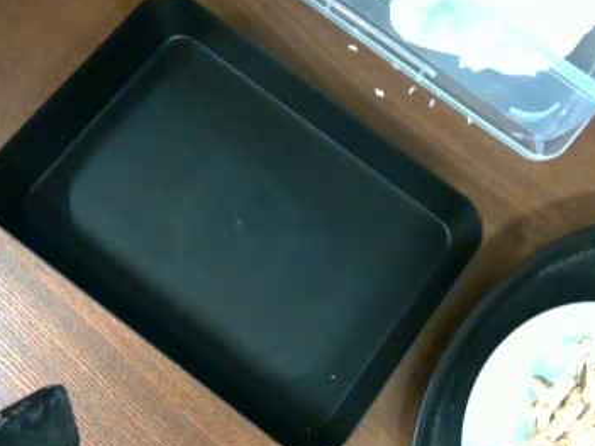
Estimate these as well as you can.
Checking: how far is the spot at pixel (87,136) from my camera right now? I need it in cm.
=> 39.3 cm
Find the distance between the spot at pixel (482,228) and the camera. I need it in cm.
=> 35.0 cm
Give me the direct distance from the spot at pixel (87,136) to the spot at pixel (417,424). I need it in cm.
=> 29.3 cm
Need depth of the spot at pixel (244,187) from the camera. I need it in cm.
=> 38.5 cm
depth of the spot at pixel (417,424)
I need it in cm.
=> 34.1 cm
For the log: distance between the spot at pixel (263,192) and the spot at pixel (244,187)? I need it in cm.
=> 1.3 cm
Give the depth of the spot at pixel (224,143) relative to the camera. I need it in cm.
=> 39.2 cm
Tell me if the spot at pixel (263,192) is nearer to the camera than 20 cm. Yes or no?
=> No
